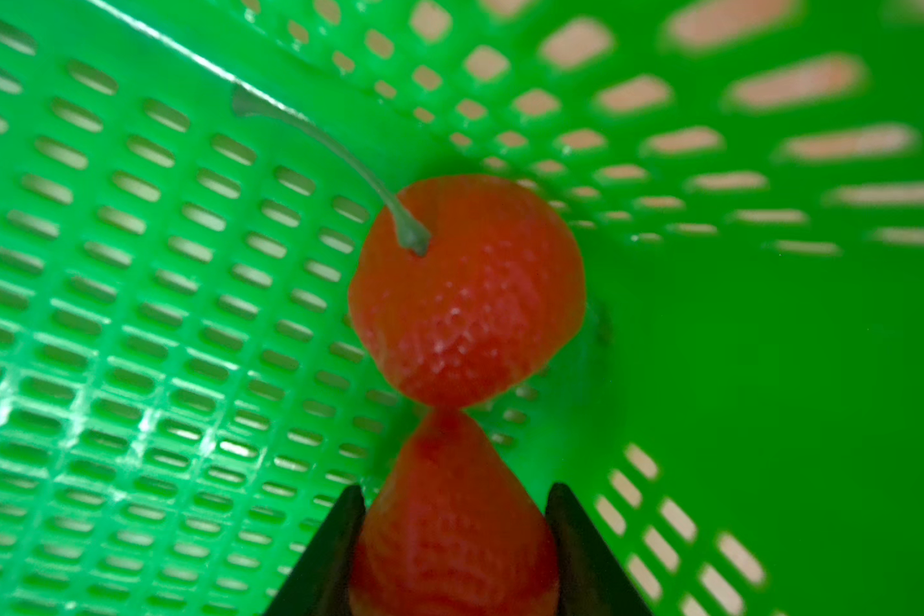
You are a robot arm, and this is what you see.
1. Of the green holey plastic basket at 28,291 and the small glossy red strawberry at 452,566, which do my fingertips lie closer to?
the small glossy red strawberry
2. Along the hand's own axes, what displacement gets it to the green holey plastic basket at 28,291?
0.095 m to the left / 0.040 m up / 0.022 m forward
